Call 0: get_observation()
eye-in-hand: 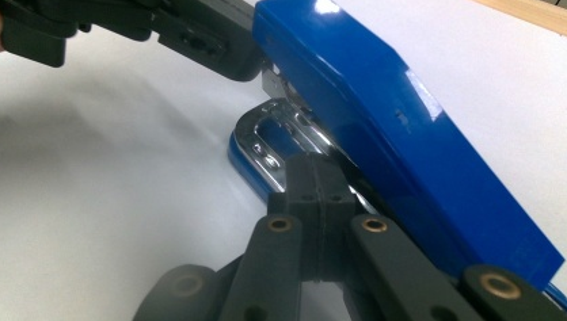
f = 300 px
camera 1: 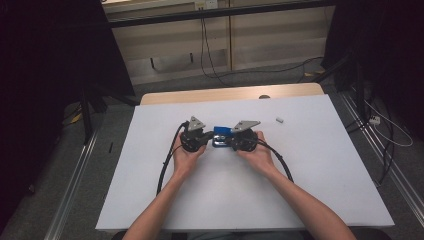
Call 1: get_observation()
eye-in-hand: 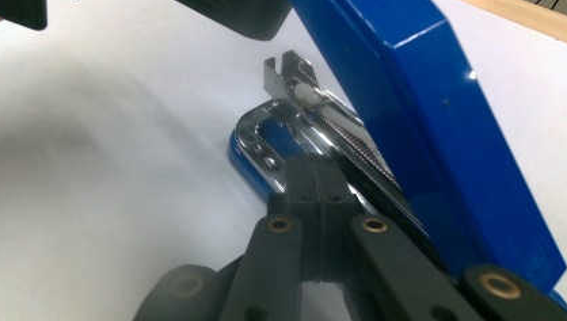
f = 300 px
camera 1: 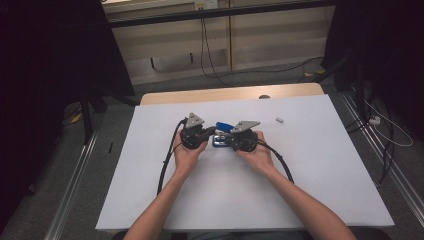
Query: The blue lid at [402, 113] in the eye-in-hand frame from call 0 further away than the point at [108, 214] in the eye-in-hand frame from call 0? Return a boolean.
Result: False
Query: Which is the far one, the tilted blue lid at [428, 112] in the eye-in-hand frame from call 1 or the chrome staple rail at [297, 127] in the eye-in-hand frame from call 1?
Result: the chrome staple rail
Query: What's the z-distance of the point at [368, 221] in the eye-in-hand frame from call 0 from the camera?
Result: Roughly 6.4 centimeters.
